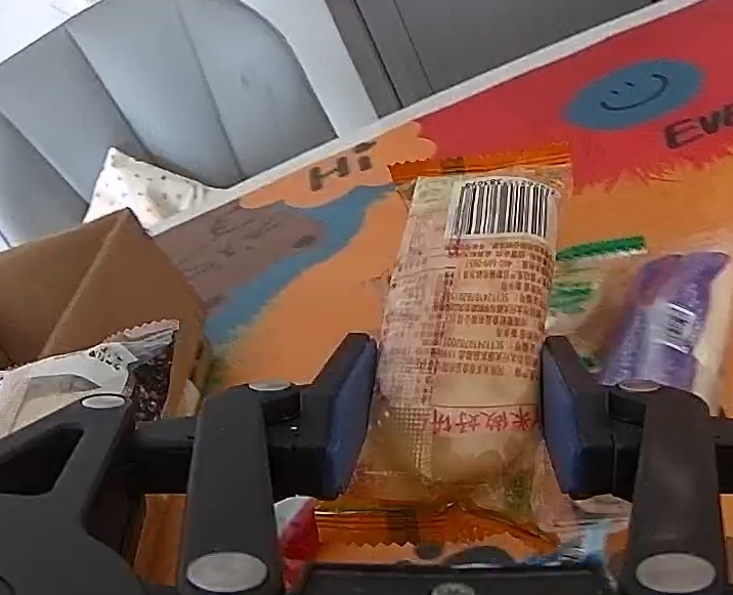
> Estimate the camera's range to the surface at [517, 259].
The camera is 15 centimeters from the surface at [517, 259].
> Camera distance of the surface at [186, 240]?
Close to 57 centimeters.
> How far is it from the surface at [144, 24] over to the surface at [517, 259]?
Around 96 centimeters.
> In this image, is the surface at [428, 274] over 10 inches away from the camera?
No
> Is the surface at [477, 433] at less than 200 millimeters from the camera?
Yes
